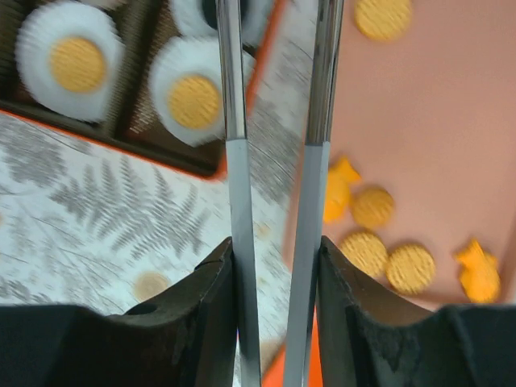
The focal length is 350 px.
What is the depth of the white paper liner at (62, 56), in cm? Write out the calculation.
Real size ~ 8.7 cm
Edges: (17, 43), (117, 72)
Size in the image = sqrt((117 - 17)**2 + (72 - 43)**2) = 104 px
Distance from the camera = focal length * real size / size in the image = 350 * 8.7 / 104 = 29.3 cm
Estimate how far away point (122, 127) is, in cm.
31.4
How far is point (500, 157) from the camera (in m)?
0.331
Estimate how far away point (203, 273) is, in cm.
9.9
